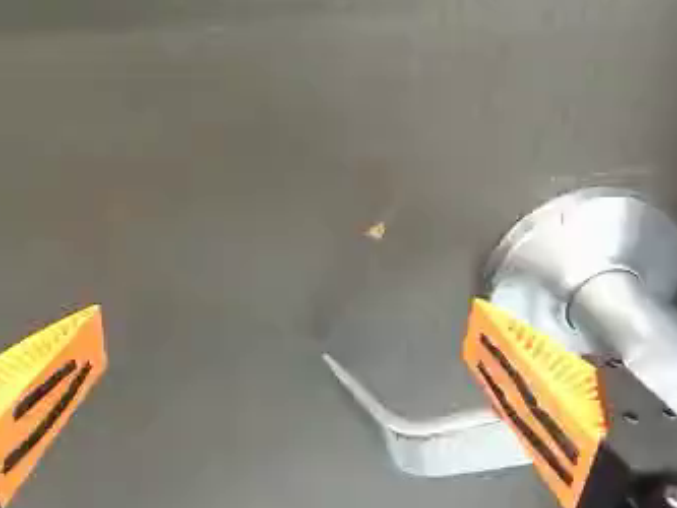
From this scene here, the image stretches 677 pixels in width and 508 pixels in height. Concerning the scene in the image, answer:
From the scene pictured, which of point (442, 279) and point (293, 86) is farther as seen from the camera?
point (442, 279)

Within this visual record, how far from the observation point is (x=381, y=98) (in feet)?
0.572

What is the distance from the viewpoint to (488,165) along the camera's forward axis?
19.5 centimetres

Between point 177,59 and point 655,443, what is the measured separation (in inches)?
6.43

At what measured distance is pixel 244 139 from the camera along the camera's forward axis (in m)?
0.172

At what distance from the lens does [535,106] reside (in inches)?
7.37

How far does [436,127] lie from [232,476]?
19.6cm

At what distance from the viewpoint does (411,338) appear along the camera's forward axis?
0.230 m

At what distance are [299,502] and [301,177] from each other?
0.600ft

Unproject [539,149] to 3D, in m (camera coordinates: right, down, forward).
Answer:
(0.077, -0.041, 0.196)

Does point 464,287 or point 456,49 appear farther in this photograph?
point 464,287

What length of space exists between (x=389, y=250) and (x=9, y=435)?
0.145m

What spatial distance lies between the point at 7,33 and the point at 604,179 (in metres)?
0.227

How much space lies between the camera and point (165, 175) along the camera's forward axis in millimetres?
172

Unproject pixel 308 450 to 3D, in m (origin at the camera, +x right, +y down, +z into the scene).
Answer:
(-0.016, 0.097, 0.252)

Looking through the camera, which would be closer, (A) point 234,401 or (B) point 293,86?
(B) point 293,86

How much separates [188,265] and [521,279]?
5.40 inches

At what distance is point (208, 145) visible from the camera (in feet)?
0.559

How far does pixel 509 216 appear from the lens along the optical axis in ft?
0.682

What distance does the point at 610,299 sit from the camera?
0.201 m

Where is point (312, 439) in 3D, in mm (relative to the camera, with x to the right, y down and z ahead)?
(-14, 91, 250)
